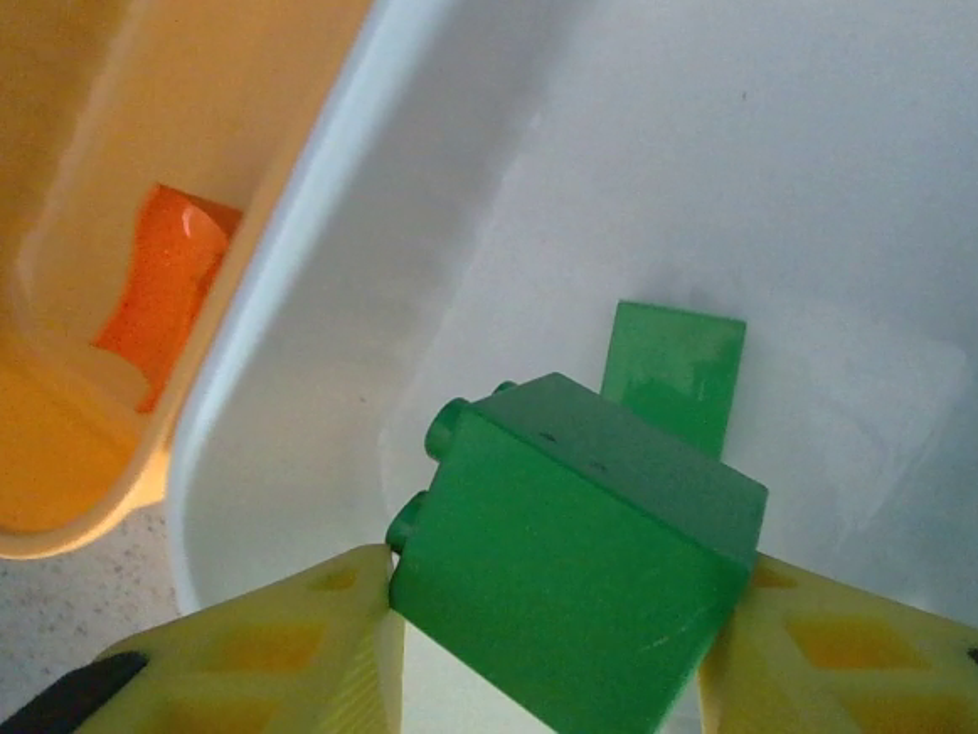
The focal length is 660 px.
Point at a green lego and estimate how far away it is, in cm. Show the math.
Position in the image: (578, 544)
Opposite edges: (435, 481), (712, 637)
Apparent span = √((712 - 435)² + (637 - 481)²) = 318 px
Real span ≈ 3.7 cm
Distance from the camera = focal length × real span / apparent span = 660 × 3.7 / 318 = 7.7 cm
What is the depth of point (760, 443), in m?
0.167
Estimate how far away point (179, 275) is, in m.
0.193
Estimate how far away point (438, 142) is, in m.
0.168
